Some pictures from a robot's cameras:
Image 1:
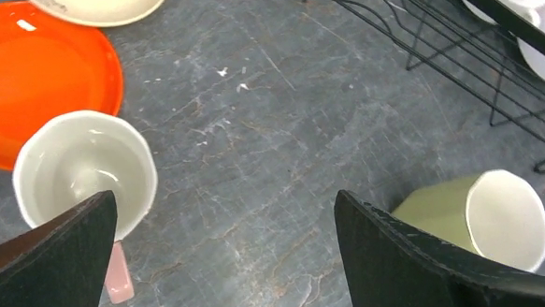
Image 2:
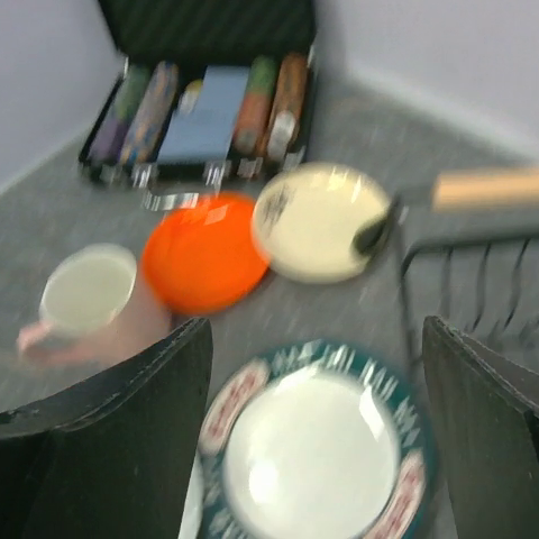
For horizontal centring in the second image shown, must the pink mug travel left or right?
right
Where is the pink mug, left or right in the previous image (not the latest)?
left
